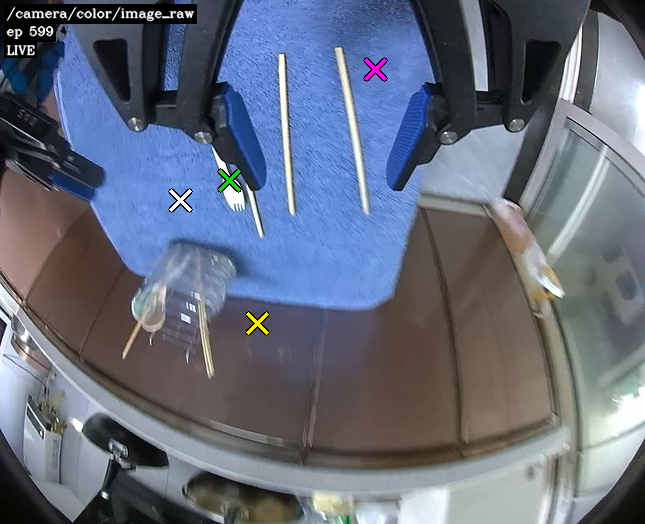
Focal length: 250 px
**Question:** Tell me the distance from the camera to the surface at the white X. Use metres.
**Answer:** Maybe 0.311 m.

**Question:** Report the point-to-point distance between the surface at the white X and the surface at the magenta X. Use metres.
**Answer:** Best guess: 0.303 m.

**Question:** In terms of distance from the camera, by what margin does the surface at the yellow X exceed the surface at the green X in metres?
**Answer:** The surface at the yellow X sits 0.164 m further back.

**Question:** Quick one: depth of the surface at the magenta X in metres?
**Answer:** It's roughly 0.176 m from the lens.

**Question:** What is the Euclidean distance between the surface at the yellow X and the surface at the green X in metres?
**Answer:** Estimated: 0.275 m.

